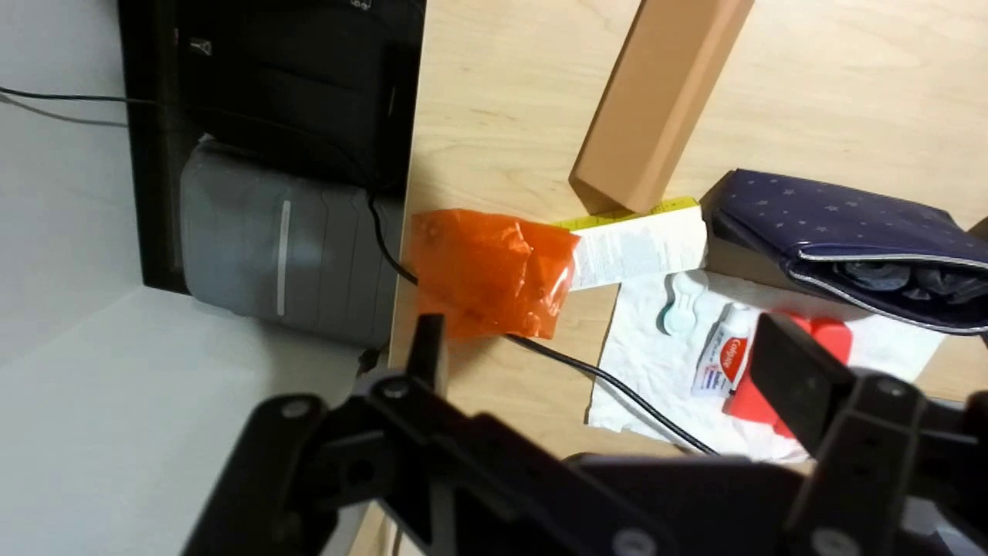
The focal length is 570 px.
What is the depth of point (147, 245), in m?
1.306
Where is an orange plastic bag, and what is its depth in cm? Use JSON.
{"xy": [492, 259], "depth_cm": 45.4}
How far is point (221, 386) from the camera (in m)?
1.125
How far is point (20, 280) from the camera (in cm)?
98.8
